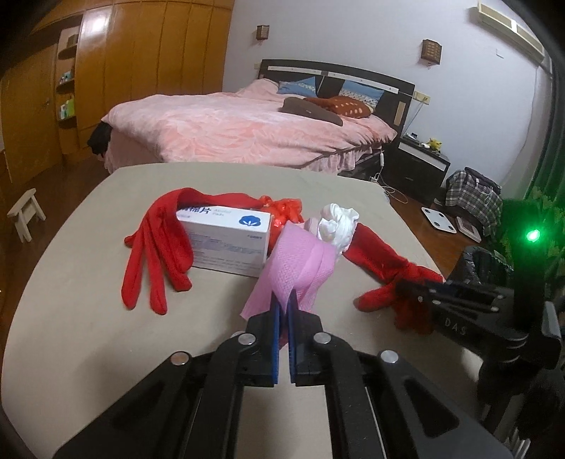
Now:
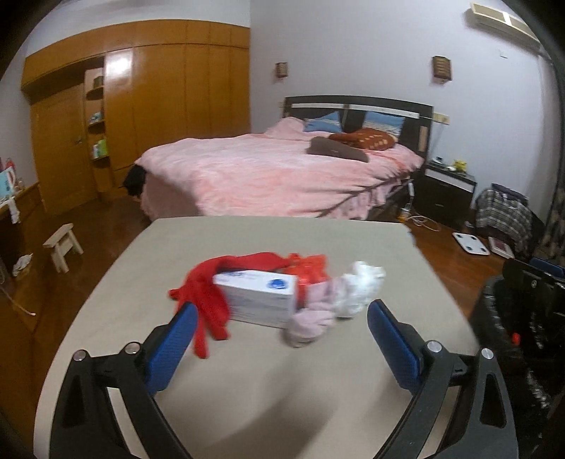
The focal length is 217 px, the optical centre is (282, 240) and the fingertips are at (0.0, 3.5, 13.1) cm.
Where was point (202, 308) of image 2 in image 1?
[160, 251]
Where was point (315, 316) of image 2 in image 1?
[293, 252]
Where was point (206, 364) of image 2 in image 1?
[164, 320]
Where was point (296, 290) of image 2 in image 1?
[269, 229]
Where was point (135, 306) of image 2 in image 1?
[89, 261]
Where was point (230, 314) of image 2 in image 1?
[193, 259]
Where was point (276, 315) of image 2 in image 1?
[247, 259]
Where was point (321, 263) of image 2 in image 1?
[296, 206]
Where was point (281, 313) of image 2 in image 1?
[253, 257]
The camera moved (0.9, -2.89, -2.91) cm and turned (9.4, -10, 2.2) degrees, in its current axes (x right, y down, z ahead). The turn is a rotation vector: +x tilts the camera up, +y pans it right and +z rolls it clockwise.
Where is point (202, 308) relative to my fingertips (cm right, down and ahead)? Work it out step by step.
Match in image 1: (160, 251)
Lens distortion: too large to triangulate
Depth ≈ 19.8 cm
Right of the camera ≈ -7.9 cm
Down from the camera ≈ 6.7 cm
Offset = (right, down, depth) - fingertips = (-7.9, 6.7, 19.8) - (0.0, 3.5, 13.1) = (-7.9, 3.2, 6.7) cm
Between the fingers? no
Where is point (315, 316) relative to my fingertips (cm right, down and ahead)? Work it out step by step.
Match in image 1: (293, 252)
Lens distortion: too large to triangulate
Depth ≈ 20.2 cm
Right of the camera ≈ 3.2 cm
Down from the camera ≈ 7.4 cm
Offset = (right, down, depth) - fingertips = (3.2, 7.4, 20.2) - (0.0, 3.5, 13.1) = (3.2, 3.9, 7.1) cm
Between the fingers? no
